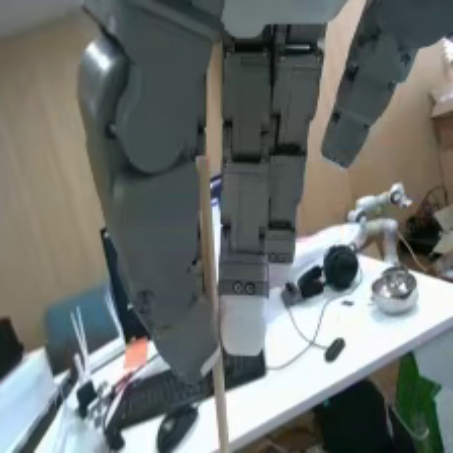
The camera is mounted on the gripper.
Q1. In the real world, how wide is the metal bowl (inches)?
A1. That'd be about 4.6 in.

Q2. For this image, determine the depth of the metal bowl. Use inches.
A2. 28.0 in.

